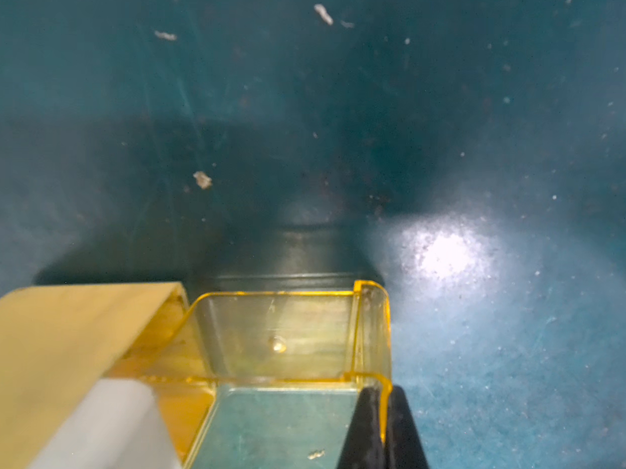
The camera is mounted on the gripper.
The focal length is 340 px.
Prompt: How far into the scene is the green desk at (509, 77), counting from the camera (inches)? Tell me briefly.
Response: Looks like 3.0 inches.

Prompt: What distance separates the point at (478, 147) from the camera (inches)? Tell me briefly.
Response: About 3.3 inches from the camera.

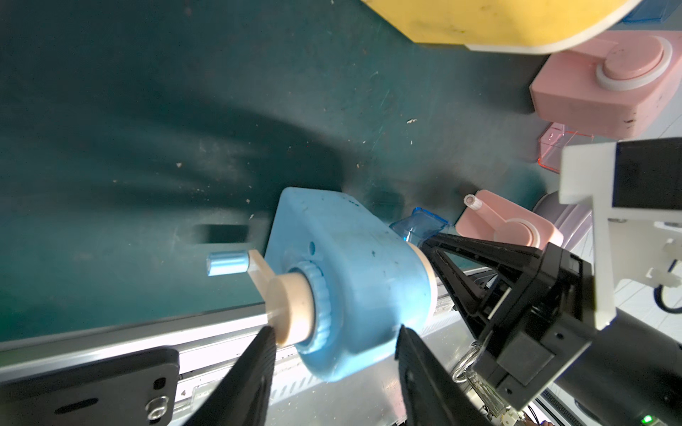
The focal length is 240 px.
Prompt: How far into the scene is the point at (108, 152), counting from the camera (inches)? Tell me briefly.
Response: Looks like 3.5 inches.

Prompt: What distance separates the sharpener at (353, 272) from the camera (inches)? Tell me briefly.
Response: About 3.5 inches from the camera.

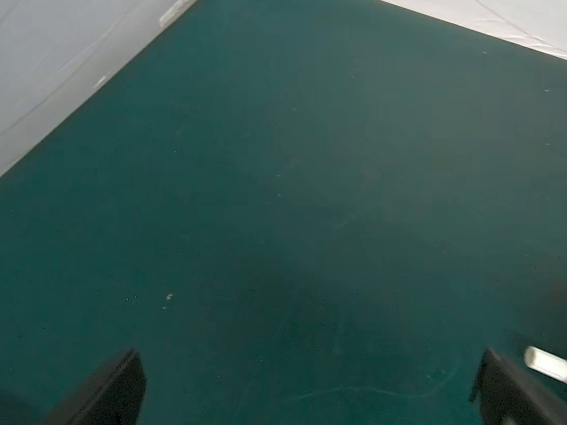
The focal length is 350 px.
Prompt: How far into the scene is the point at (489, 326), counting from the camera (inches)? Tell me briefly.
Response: Looks like 8.9 inches.

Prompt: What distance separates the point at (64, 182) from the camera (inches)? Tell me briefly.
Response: About 10.8 inches from the camera.

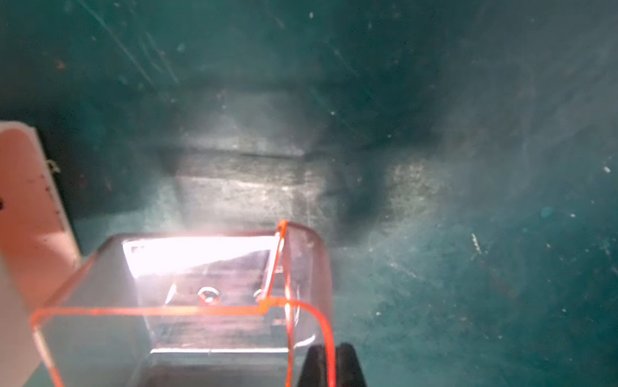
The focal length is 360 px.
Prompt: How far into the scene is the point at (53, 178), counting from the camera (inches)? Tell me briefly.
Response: Looks like 4.6 inches.

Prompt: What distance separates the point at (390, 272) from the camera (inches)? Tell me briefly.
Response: About 4.8 inches from the camera.

